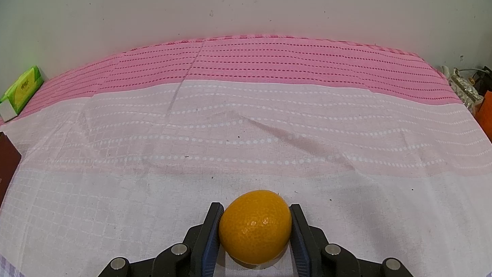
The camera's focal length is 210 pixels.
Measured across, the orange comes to 36mm.
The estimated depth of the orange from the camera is 96mm.
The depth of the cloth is 163mm.
